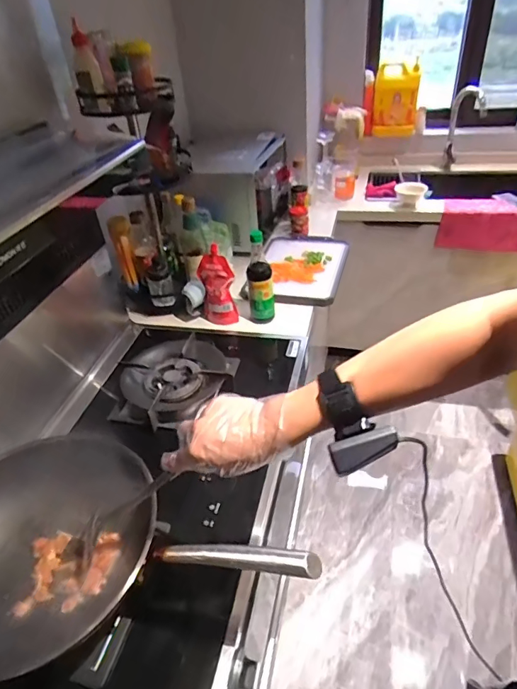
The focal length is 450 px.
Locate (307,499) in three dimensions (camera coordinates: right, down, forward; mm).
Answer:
(185, 583, 1679)

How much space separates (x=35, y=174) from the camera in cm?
103.1

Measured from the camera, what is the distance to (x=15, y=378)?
1.157 metres

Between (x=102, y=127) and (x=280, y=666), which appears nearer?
(x=102, y=127)

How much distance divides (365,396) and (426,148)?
6.824 feet

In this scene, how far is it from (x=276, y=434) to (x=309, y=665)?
1179mm

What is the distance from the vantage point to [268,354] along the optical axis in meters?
1.333

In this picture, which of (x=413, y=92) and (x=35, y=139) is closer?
(x=35, y=139)

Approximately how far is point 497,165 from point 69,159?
1.858m

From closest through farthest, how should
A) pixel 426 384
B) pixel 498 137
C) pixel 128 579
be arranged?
pixel 426 384, pixel 128 579, pixel 498 137

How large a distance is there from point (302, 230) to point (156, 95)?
2.315 feet

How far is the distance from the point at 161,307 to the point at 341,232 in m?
0.957

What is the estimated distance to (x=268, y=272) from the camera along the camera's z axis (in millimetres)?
1150

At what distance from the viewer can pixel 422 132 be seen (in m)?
2.130

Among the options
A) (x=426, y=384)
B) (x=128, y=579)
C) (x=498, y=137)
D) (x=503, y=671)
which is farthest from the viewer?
(x=498, y=137)

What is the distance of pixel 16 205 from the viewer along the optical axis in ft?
3.411

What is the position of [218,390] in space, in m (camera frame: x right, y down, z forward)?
(-0.088, 0.100, 0.983)

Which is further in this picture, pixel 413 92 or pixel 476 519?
pixel 413 92

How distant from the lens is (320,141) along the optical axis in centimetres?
201.4

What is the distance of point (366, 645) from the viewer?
1.316 meters

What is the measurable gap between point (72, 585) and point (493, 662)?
1255 mm

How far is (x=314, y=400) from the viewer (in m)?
0.459

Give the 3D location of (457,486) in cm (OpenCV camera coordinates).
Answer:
(75.7, 54.1, 170.4)
